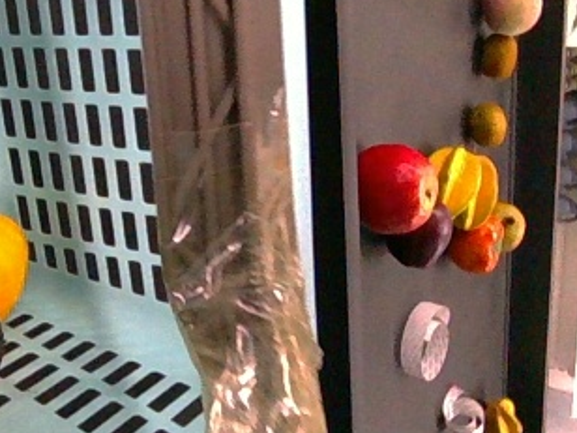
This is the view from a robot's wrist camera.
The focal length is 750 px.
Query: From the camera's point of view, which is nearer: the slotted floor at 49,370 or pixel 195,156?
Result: Pixel 195,156
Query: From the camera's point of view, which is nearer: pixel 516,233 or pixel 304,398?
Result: Pixel 304,398
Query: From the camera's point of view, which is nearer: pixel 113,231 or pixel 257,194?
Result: Pixel 257,194
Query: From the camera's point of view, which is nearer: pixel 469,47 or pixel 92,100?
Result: Pixel 92,100
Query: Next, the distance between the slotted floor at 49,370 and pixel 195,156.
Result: 314 mm
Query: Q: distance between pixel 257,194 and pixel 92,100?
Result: 294 mm
